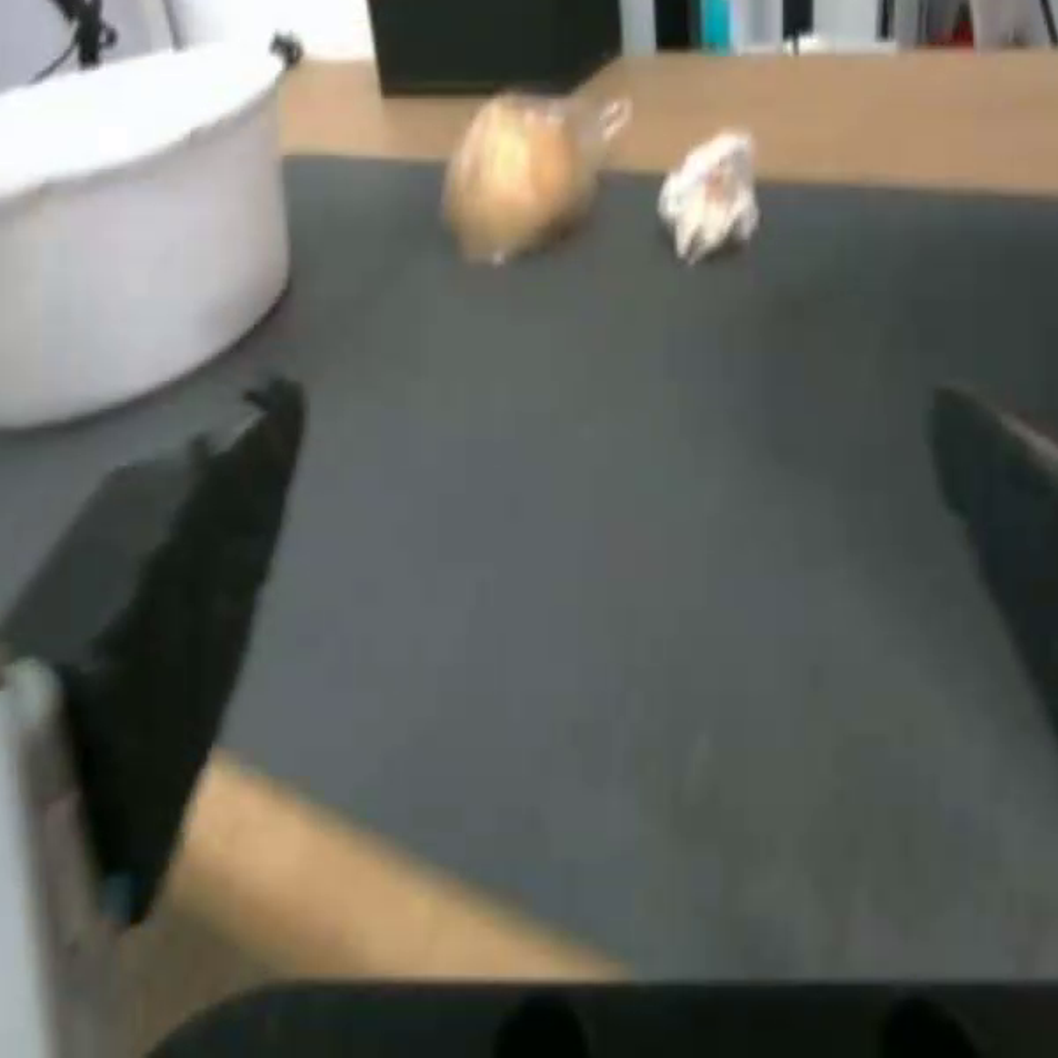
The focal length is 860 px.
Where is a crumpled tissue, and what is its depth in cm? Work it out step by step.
Pixel: (711, 194)
Endpoints: (659, 216), (756, 178)
Size in pixels = sqrt((756 - 659)**2 + (216 - 178)**2) = 104 px
Real size ~ 5.3 cm
Depth = focal length * real size / size in pixels = 860 * 5.3 / 104 = 43.8 cm
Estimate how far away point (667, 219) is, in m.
0.468
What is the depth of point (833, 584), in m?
0.277
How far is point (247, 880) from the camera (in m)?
0.237
